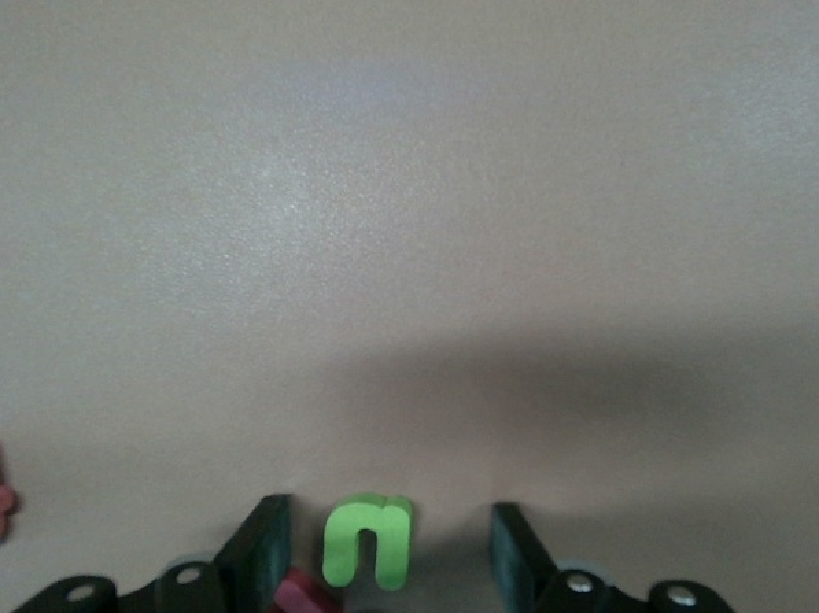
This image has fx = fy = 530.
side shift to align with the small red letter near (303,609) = Left: 2.4 centimeters
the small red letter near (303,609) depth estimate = 14.7 centimeters
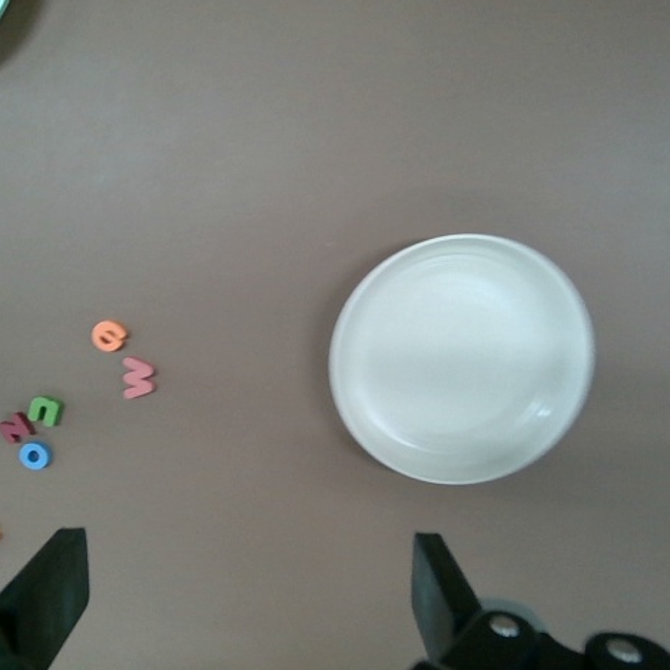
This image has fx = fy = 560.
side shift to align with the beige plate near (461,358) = Right: 15.1 centimeters
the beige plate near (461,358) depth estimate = 44.7 centimeters
